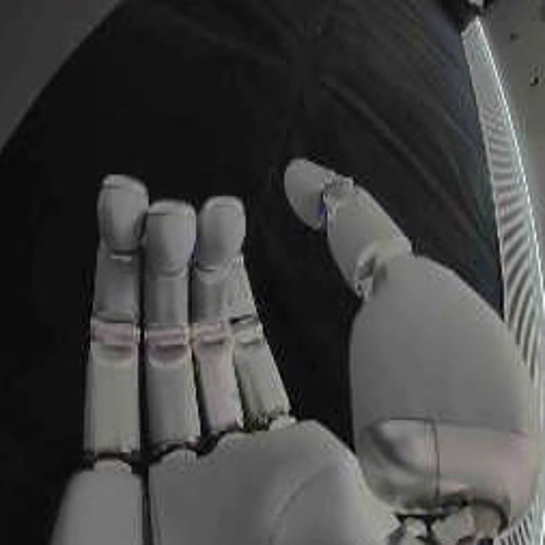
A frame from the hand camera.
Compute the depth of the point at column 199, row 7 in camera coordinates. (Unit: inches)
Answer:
30.3 in.
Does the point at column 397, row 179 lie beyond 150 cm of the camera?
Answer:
No.
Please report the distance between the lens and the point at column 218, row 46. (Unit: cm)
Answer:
78.8 cm.
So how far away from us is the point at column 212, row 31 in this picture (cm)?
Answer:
78.2 cm.
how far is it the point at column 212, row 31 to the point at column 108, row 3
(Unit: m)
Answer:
0.599 m.
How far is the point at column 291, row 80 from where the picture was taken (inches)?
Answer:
36.5 in.
